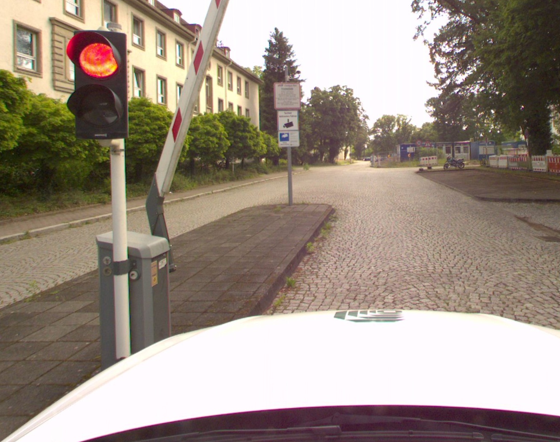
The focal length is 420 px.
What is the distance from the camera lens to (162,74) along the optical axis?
105ft

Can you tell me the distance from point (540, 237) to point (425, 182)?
17.0 meters

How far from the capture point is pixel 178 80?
34.4 metres

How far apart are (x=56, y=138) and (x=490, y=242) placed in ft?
44.1

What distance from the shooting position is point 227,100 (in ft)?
146

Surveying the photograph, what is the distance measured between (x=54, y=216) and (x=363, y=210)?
377 inches

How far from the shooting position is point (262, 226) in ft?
28.8

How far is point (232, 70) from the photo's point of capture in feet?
151

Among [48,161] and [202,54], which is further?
[48,161]

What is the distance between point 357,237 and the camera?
8.15 meters

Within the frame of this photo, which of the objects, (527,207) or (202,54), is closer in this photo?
(202,54)

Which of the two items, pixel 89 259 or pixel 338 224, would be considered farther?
pixel 338 224

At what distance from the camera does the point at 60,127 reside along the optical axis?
48.1 ft

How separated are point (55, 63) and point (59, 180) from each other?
6.81m

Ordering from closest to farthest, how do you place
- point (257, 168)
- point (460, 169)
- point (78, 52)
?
point (78, 52) → point (460, 169) → point (257, 168)

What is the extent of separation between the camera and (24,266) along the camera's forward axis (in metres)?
7.80

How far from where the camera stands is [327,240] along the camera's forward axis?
7.86 m

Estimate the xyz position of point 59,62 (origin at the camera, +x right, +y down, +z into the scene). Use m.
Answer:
(-10.57, -7.86, 22.13)

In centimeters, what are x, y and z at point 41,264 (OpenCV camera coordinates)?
(-368, 61, 777)

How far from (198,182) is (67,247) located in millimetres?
17431

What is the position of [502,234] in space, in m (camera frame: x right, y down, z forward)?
(4.50, 0.32, 7.85)

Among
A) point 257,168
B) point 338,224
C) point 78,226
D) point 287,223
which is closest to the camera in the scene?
point 287,223

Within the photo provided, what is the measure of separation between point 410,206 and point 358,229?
4.38m
